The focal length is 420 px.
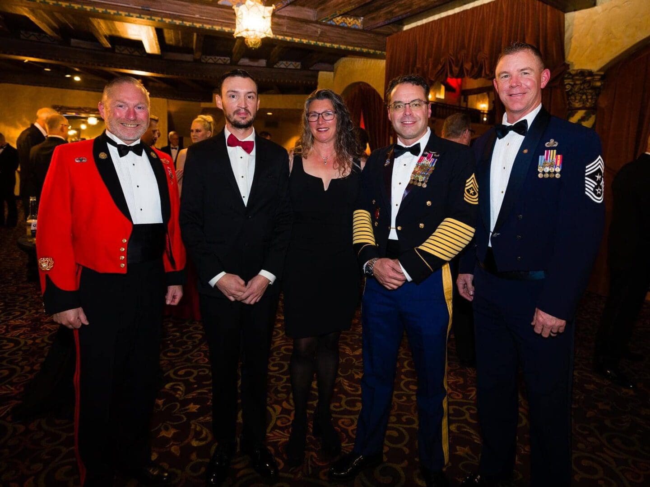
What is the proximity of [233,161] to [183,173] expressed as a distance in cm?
23

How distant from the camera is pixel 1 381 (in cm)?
289

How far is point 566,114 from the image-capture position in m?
4.62

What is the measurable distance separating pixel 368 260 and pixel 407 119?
66 cm

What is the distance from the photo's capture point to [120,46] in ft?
28.2

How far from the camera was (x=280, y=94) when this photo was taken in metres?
13.1

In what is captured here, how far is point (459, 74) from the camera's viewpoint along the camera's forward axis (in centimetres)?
521

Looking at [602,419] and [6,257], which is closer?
[602,419]

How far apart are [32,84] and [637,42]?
13.7 metres

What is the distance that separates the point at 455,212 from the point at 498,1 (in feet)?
13.3

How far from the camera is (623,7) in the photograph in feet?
13.3

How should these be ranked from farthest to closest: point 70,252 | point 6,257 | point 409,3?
point 6,257, point 409,3, point 70,252

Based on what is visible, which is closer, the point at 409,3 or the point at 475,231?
the point at 475,231

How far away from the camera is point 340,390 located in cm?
292

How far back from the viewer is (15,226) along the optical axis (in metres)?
9.36

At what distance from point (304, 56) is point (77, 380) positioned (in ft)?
27.3

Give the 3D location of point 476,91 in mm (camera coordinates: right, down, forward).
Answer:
(6896, -6896, 18859)

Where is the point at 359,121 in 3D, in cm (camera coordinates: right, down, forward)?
(67, -236, 802)

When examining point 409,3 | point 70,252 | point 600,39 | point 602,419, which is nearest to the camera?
point 70,252

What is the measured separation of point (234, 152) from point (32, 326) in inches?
127

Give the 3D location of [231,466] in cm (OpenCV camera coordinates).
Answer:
(-48, 114, 212)

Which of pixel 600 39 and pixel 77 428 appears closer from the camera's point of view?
pixel 77 428

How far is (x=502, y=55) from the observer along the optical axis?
5.85 feet
